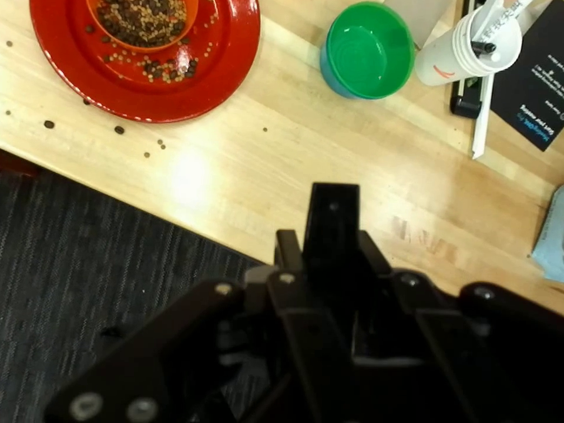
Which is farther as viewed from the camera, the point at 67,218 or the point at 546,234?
the point at 67,218

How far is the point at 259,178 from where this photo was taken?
0.550 metres

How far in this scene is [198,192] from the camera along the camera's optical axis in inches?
20.61

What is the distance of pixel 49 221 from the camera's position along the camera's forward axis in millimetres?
1379

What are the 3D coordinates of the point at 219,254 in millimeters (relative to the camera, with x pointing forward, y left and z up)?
(1566, 231, -158)

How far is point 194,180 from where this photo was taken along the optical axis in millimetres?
523

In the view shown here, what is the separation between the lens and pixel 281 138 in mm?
561

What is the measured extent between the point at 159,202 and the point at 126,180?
0.047m

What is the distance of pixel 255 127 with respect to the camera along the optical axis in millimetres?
549

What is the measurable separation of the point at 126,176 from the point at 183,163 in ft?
0.227

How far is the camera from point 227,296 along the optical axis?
11.3 cm

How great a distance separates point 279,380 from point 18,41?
52.2 cm

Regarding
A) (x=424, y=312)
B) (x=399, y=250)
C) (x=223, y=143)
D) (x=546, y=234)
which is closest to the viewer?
(x=424, y=312)

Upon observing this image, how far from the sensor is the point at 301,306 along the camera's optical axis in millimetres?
107

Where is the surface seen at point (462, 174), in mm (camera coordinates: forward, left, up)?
(651, -260, 53)

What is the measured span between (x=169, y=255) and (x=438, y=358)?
58.54 inches

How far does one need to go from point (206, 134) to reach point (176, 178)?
0.218 ft

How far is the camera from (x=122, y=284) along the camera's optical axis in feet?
4.765

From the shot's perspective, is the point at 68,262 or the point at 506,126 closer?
the point at 506,126

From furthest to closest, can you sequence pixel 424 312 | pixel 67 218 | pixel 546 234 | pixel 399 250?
pixel 67 218 > pixel 546 234 > pixel 399 250 > pixel 424 312

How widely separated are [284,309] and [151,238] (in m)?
1.457

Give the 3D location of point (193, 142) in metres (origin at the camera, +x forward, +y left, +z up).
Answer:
(0.523, 0.109, 0.085)
